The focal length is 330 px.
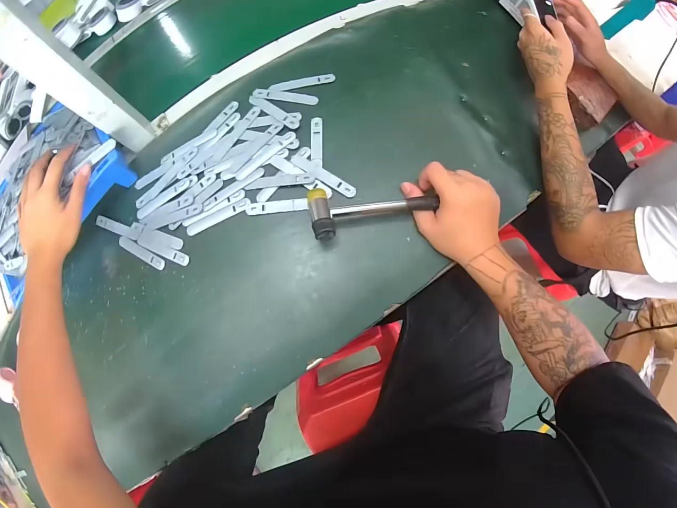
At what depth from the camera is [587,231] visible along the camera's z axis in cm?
35.0

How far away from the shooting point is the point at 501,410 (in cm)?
45.8

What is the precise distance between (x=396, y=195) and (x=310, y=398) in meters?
0.491

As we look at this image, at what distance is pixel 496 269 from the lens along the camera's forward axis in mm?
351

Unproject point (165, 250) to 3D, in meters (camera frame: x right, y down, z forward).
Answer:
(-0.238, -0.010, 0.401)

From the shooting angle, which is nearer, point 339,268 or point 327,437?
point 339,268

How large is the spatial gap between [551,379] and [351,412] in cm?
37.3

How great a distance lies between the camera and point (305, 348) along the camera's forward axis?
1.277 ft

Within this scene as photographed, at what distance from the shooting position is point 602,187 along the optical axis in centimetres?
52.5

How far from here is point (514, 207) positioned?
0.412 metres

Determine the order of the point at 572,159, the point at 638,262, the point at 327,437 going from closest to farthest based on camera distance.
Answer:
the point at 638,262 → the point at 572,159 → the point at 327,437

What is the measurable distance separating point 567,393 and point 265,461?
1.145 m

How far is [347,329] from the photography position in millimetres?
393

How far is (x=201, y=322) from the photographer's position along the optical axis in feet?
1.291

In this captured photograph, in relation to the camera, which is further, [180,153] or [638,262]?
[180,153]

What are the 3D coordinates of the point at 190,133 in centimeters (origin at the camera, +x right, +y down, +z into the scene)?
(-21.7, -17.7, 41.5)

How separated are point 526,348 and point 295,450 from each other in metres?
0.951

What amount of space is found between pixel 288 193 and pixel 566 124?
1.303 ft

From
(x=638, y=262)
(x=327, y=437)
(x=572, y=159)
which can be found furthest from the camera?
(x=327, y=437)

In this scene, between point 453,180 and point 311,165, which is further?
point 311,165

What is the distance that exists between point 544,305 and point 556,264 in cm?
40.1

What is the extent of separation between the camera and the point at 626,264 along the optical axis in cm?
30.3

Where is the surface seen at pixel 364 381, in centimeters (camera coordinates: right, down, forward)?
(5.0, 26.6, 64.6)
